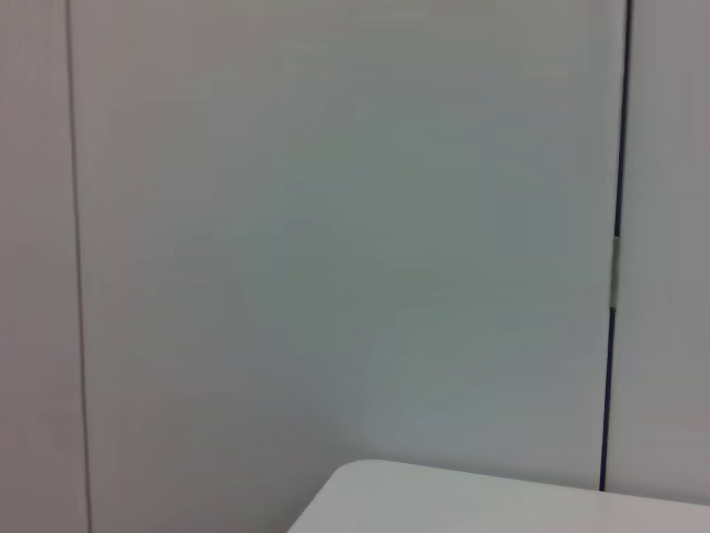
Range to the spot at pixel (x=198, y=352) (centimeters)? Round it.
Approx. 54 cm

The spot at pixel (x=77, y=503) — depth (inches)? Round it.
Approx. 24 in

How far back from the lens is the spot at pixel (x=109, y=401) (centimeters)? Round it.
Approx. 57 cm

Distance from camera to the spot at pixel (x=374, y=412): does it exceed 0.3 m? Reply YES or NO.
YES

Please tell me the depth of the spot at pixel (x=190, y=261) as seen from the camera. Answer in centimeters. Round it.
Approx. 53 cm

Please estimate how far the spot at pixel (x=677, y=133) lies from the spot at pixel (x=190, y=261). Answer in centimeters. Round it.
Approx. 35 cm

